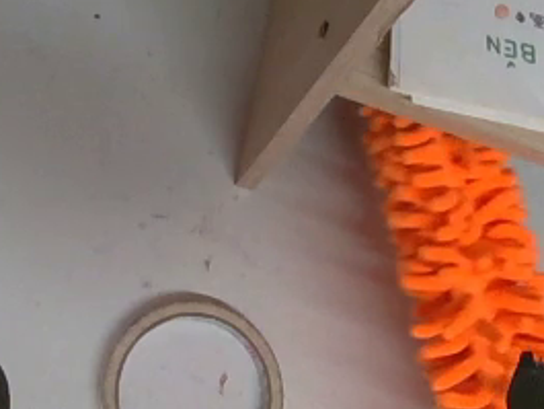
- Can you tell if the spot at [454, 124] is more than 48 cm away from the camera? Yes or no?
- no
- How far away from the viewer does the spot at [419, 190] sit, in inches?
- about 14.9 in
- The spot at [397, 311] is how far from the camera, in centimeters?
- about 45.3 cm
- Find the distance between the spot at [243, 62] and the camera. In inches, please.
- about 18.8 in
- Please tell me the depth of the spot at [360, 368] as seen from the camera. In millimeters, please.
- about 433 mm
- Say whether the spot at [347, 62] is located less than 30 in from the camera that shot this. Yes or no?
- yes
